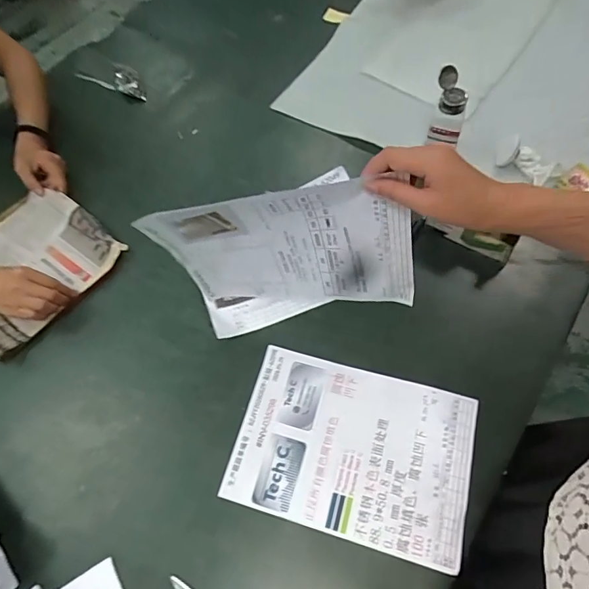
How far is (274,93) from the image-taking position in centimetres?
112.2

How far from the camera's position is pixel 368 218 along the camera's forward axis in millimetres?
467

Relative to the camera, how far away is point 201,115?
81.7cm

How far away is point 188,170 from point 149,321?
0.323 metres

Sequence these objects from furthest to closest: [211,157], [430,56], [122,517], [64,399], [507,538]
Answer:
[430,56], [211,157], [64,399], [122,517], [507,538]

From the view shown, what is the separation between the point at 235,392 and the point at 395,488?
24.3 centimetres

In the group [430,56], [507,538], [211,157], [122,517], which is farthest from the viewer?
[430,56]

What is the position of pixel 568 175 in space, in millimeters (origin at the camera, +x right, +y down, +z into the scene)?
(442, -191, 704)

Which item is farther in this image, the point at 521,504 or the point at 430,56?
the point at 430,56

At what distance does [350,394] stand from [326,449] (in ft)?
0.262

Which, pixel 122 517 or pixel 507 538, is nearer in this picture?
pixel 507 538

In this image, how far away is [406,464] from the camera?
552 millimetres

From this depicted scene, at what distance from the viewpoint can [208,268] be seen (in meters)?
0.573

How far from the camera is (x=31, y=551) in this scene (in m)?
0.522

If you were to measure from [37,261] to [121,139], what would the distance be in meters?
0.277

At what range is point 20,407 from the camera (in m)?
0.598

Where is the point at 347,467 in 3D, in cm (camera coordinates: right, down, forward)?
(6.7, 22.0, 55.3)

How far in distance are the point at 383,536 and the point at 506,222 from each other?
38.2 cm

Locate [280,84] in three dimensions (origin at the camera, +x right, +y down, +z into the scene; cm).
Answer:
(-3.4, -52.4, 109.3)

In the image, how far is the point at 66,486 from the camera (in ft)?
1.786

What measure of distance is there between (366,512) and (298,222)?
35.7 cm

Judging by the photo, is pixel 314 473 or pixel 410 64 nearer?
pixel 314 473

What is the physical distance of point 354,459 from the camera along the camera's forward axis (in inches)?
21.93
